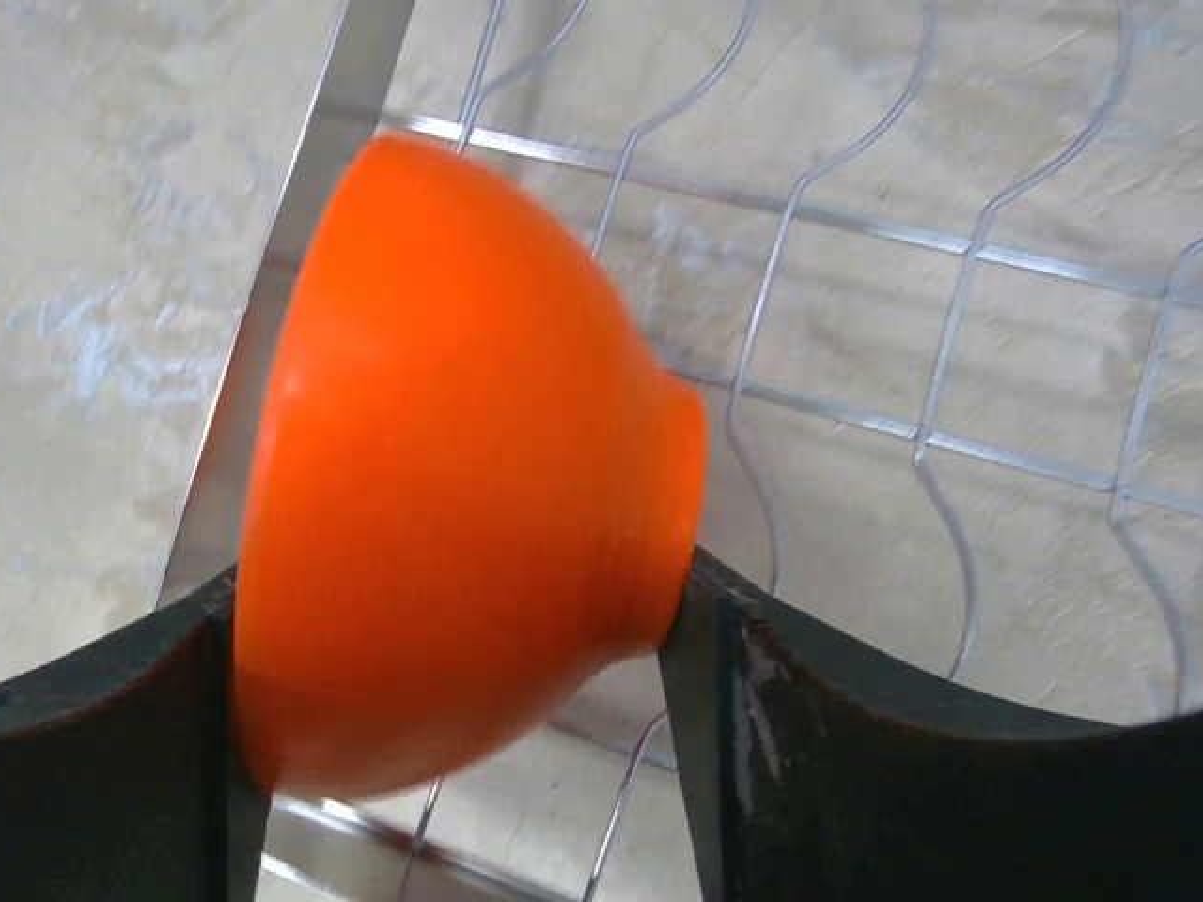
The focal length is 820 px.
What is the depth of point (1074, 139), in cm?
21.1
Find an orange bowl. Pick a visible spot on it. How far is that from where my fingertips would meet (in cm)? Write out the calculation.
Where the fingertips would meet: pixel (478, 547), depth: about 15.0 cm
Orange bowl: pixel (480, 465), depth: about 9.9 cm
Forward = object depth - fingertip depth = 9.9 - 15.0 = -5.1 cm
Right of the fingertips: about 0.1 cm
Down from the fingertips: about -1.5 cm
Distance = sqrt(forward^2 + right^2 + down^2) = sqrt((-5.1)^2 + 0.1^2 + (-1.5)^2) = 5.3 cm
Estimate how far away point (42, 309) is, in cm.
26.6
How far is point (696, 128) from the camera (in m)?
0.231
